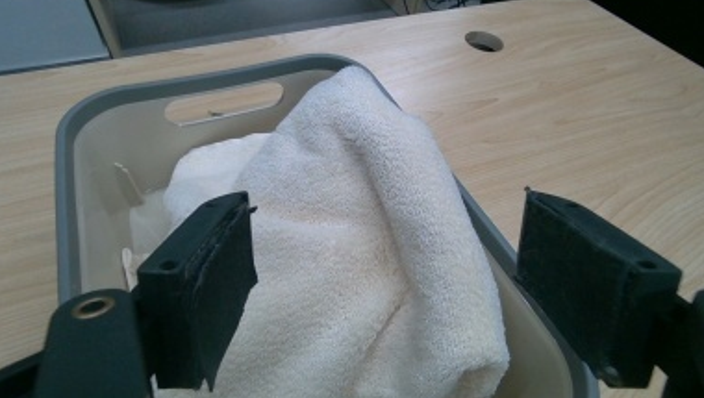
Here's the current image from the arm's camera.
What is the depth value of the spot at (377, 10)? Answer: The depth is 172.2 cm.
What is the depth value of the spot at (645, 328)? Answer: The depth is 6.9 cm.
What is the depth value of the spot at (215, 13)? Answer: The depth is 158.0 cm.
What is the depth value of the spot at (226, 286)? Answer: The depth is 8.3 cm.
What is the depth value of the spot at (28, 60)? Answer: The depth is 114.8 cm.
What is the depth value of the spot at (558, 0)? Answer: The depth is 60.2 cm.
